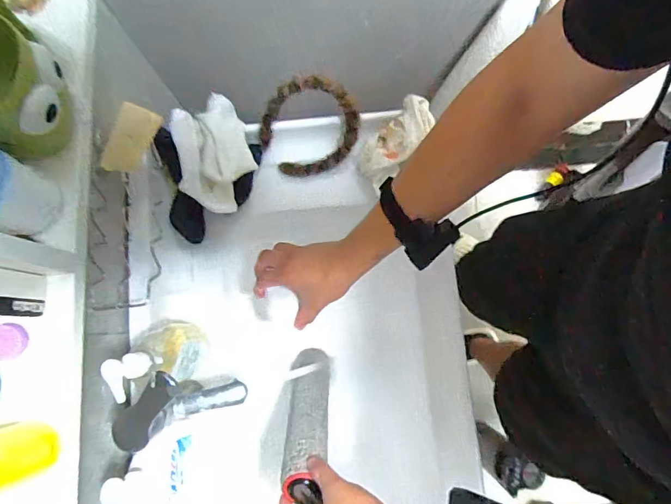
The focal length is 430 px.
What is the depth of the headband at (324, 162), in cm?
65.7
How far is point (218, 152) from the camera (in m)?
0.61
